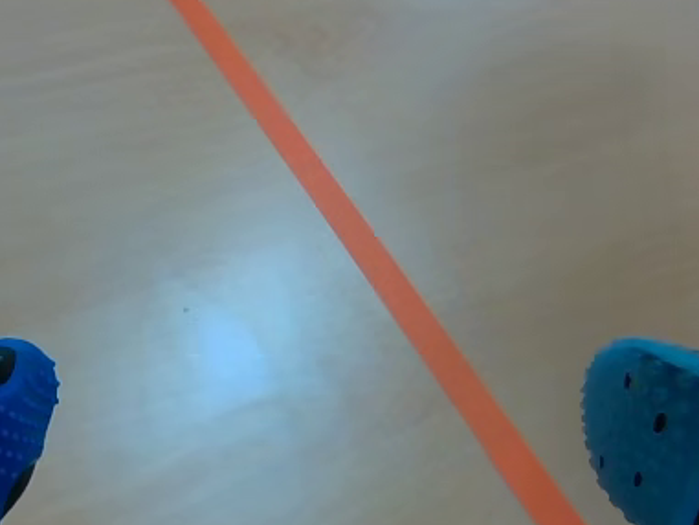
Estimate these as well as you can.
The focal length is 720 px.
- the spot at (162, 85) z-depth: 404mm
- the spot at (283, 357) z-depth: 319mm
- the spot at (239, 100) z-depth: 412mm
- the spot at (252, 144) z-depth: 394mm
